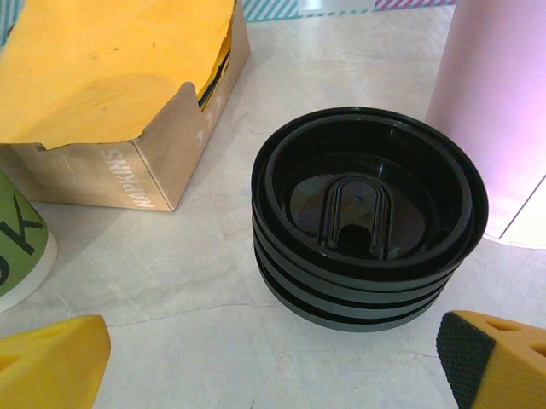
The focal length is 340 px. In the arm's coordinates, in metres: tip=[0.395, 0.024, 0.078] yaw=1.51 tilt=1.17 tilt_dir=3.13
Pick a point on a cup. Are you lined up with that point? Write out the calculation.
Cup: at (17, 243)
Going straight down, the gripper lands at: (292, 388)
Offset right in the image ~ -0.139 m
Offset up in the image ~ 0.066 m
Image right, in the arm's axes = (cos(yaw), sin(yaw)) = (cos(1.51), sin(1.51)) = (0.061, 0.998)
Image up, in the arm's axes = (-sin(yaw), cos(yaw)) = (-0.998, 0.061)
Move = offset right * image right + offset up * image up = -0.139 * (0.061, 0.998) + 0.066 * (-0.998, 0.061) = (-0.074, -0.135) m
Target = tip + move = (0.395, 0.024) + (-0.074, -0.135) = (0.321, -0.111) m
Length of the move = sqrt((-0.074)**2 + (-0.135)**2) = 0.154 m
Lined up (within 0.02 m)? 0.154 >= 0.02, so no
